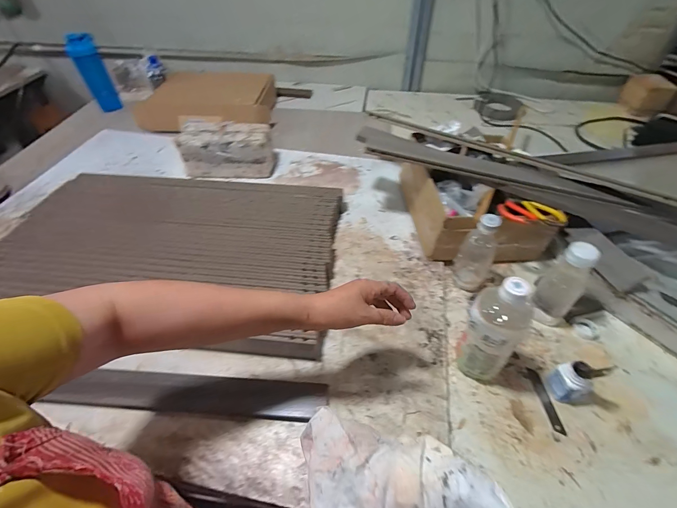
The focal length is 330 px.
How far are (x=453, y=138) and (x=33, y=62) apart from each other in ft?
7.05

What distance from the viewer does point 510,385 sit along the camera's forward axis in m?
0.53

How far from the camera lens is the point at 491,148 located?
0.72 m

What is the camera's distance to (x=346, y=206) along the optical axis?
82.9 cm

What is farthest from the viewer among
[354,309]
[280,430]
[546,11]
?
[546,11]

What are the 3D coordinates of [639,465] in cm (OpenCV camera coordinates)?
(41.4, 29.1, 45.1)

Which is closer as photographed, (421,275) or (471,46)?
(421,275)

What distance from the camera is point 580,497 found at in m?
0.43

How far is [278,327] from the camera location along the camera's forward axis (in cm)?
38.8

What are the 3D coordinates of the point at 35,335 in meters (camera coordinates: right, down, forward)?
(-0.230, 0.062, 0.250)

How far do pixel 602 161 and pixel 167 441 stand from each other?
117.9cm

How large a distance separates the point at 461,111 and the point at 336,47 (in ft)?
1.85

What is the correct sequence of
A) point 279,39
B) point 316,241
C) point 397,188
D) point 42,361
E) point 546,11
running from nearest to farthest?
point 42,361, point 316,241, point 397,188, point 546,11, point 279,39

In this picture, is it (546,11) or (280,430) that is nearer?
(280,430)

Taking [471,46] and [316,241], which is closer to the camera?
[316,241]

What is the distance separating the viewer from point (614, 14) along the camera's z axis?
42.24 inches

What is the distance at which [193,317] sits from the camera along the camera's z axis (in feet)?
1.14

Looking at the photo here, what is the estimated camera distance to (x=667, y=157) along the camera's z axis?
2.964 ft

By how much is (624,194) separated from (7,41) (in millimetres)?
2543

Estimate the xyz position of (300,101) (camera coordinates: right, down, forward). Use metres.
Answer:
(-0.149, -0.602, 1.298)

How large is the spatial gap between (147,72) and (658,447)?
183.2 cm

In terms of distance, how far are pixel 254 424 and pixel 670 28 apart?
1684mm

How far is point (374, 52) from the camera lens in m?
1.29
